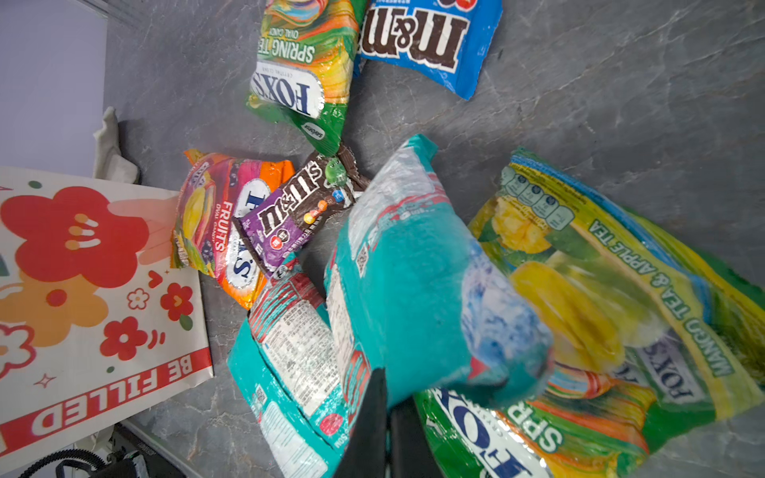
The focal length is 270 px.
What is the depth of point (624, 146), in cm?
13.6
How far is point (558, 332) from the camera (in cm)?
11.5
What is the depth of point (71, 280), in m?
0.219
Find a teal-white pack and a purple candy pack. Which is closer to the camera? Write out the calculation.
Teal-white pack: at (283, 362), depth ≈ 18.0 cm
Purple candy pack: at (322, 190), depth ≈ 20.6 cm
Comparison: 18.0 < 20.6
Closer: teal-white pack
